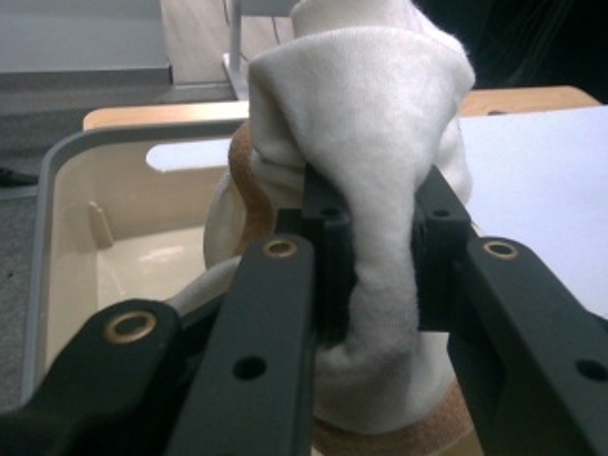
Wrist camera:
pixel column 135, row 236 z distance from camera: 0.321 m
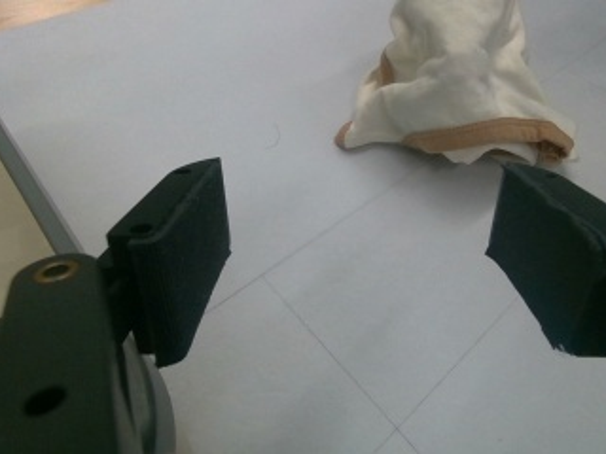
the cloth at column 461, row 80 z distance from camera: 0.200 m
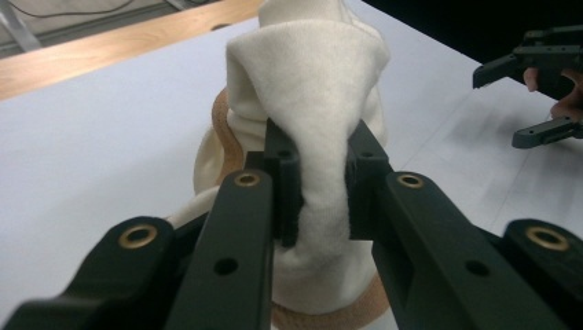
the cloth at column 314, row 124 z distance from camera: 0.092 m
